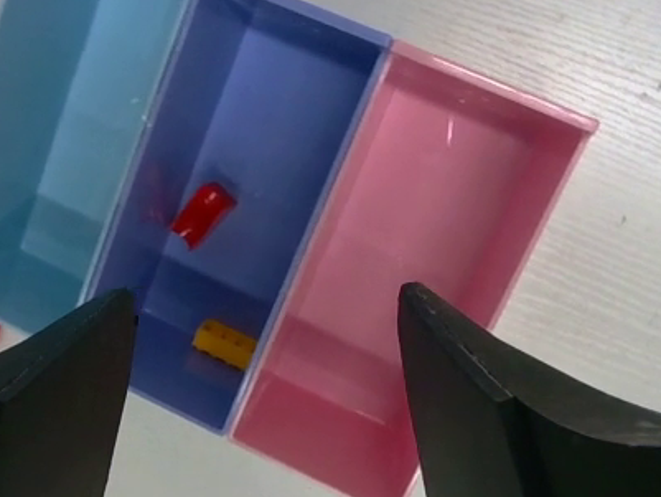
Q1. If a printed copy of the photo were rotated by 180 degrees once, where would the pink bin at column 459, row 164 be, left or right?
A1. Left.

Q2. If the camera pans steadily, which direction, left or right, keeps the pink bin at column 459, row 164 in view the longest?
A2. Right.

Q3. To slide the small red lego at column 210, row 202 away from the centre of the photo, which side of it should I push, right or left?
A3. Right.

Q4. If the camera turned away from the small red lego at column 210, row 202 by mistake, from which edge of the view would the small red lego at column 210, row 202 leave, left or right?
A4. Left.

Q5. Sweeping upward from the bottom border of the picture, would the orange-yellow brick at column 216, row 340 be reached after the small red lego at column 210, row 202?
A5. No.

